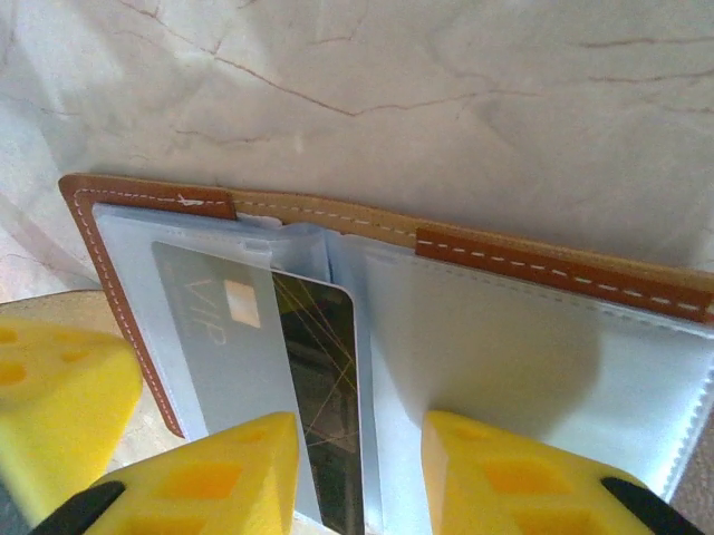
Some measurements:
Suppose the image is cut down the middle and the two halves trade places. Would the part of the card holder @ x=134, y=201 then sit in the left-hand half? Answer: no
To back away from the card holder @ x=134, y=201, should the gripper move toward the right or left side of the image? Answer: right
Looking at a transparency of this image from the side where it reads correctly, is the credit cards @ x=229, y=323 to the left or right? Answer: left
